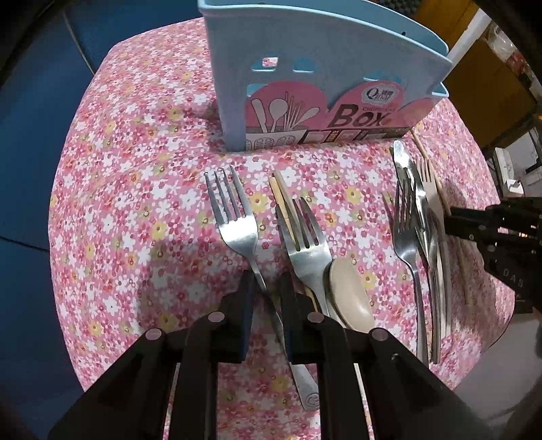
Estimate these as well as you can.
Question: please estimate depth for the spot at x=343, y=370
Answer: I'd say 52 millimetres.

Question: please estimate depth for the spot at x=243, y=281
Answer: I'd say 113 millimetres.

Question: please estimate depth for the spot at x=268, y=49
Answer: I'd say 67 millimetres.

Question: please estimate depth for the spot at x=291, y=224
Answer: I'd say 131 millimetres.

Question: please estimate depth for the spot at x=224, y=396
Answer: I'd say 103 millimetres.

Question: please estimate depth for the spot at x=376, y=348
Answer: I'd say 59 millimetres.

